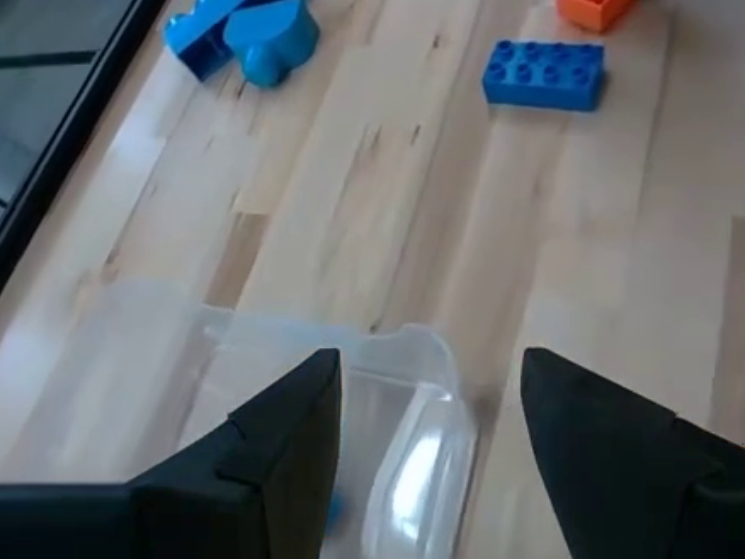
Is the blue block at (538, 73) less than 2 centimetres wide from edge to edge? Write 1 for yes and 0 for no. 0
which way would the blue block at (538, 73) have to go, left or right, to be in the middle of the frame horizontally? Left
